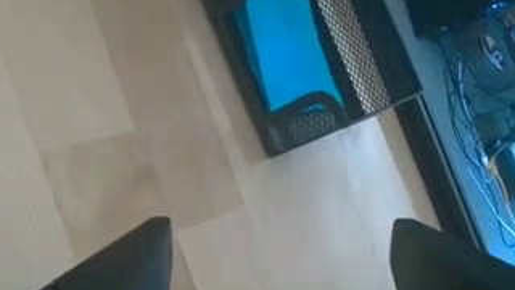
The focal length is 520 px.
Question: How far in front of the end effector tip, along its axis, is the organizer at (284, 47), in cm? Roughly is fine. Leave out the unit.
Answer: 21

